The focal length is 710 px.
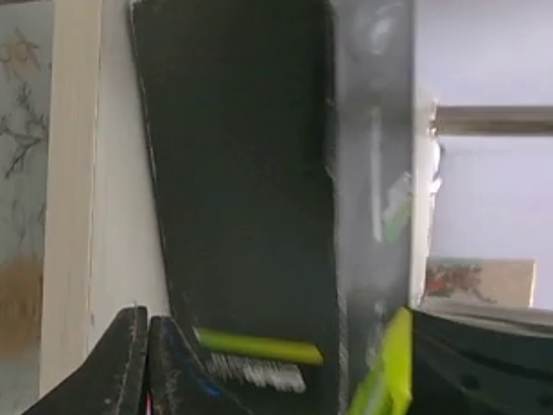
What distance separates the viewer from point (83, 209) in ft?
0.587

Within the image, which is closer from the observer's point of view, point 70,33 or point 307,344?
point 70,33

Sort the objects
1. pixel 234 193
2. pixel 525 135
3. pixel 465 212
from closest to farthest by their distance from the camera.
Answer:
1. pixel 234 193
2. pixel 525 135
3. pixel 465 212

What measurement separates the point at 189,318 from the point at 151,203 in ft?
0.127

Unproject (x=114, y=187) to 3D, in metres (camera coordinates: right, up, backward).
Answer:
(-0.044, 0.005, -0.187)

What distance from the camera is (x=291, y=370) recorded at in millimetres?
208

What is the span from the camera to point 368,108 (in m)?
0.210

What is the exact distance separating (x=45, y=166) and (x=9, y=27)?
0.051 meters

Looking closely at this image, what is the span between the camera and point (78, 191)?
7.07 inches

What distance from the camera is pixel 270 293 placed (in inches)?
8.07

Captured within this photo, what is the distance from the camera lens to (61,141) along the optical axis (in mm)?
181

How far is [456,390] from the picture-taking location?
345 millimetres

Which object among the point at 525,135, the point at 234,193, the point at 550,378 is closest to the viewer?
the point at 234,193

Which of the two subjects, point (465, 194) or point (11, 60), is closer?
point (11, 60)

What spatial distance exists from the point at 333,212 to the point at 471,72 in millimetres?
584

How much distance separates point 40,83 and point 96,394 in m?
0.183

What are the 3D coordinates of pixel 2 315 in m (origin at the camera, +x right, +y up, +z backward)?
(-0.097, -0.038, -0.237)

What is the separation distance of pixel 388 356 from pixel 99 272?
0.129 m

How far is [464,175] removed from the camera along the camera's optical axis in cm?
109.7

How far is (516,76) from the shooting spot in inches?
29.07

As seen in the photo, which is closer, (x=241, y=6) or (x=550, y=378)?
(x=241, y=6)

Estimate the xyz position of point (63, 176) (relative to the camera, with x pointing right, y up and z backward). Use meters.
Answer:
(-0.056, 0.008, -0.181)

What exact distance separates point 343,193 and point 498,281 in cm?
71.0
